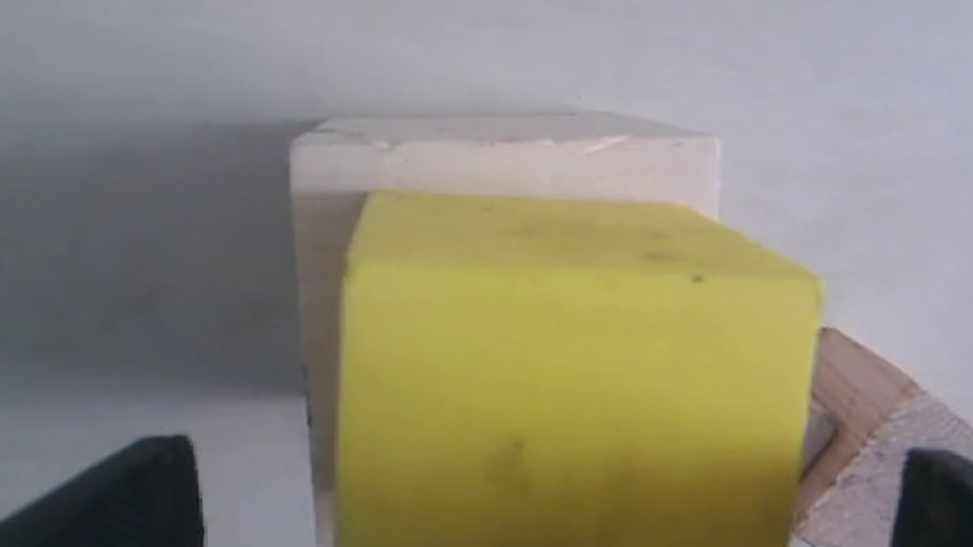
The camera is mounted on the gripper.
- What is the fingertip distance to the yellow cube, in millimeters? Format: JSON
- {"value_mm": 24}
